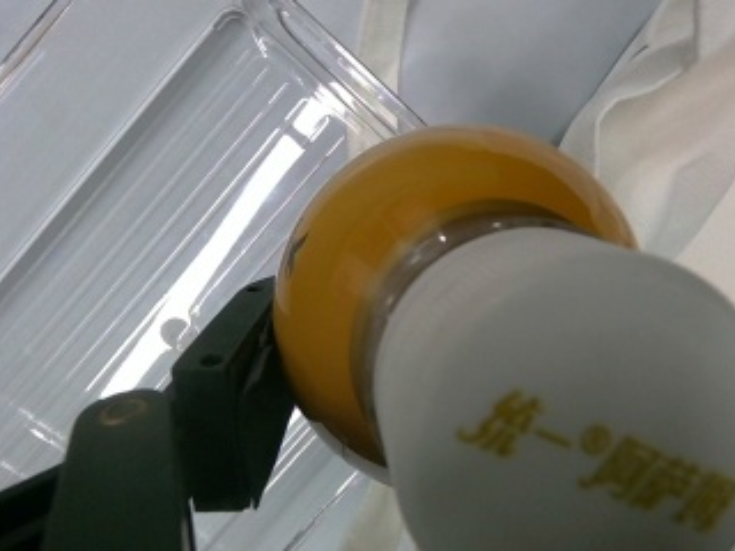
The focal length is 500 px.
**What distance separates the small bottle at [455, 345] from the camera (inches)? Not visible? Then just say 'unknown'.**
Approximately 1.9 inches.

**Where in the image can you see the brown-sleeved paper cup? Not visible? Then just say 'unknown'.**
unknown

